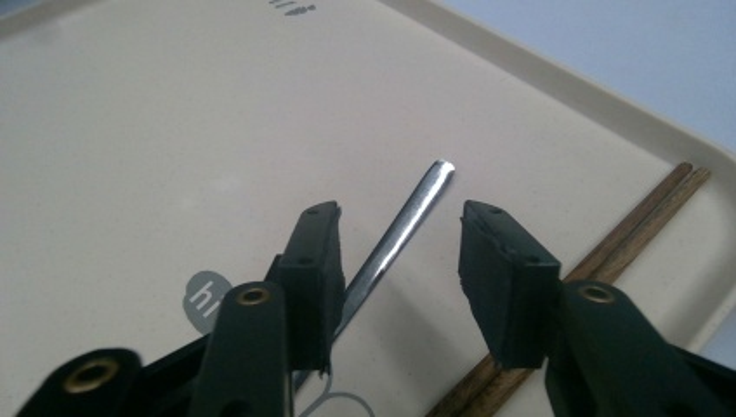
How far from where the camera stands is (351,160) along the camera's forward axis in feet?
0.56

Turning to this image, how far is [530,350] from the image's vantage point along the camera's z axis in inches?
2.90

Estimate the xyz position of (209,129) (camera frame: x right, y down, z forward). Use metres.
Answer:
(-0.079, -0.040, 0.189)

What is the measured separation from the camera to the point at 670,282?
0.13 meters

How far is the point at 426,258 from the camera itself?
14.2cm

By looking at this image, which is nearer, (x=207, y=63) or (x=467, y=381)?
(x=467, y=381)

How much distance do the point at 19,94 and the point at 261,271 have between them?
19.9 cm

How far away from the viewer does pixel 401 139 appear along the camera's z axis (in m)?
0.17

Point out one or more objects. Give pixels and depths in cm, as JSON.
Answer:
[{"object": "spoon", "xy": [394, 235], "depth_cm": 14.8}, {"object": "tray", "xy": [158, 141], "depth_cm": 18.7}]

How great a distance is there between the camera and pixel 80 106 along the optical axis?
0.682 ft

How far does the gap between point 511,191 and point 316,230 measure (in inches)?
3.88

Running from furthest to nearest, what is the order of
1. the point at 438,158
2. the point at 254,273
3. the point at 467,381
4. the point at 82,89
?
the point at 82,89 → the point at 438,158 → the point at 254,273 → the point at 467,381

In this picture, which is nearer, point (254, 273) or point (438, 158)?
point (254, 273)

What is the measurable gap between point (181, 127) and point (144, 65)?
0.07 m

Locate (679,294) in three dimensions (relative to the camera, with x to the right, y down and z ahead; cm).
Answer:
(10.5, 2.9, 12.6)

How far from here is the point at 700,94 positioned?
0.584 feet

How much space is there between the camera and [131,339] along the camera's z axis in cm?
13.5
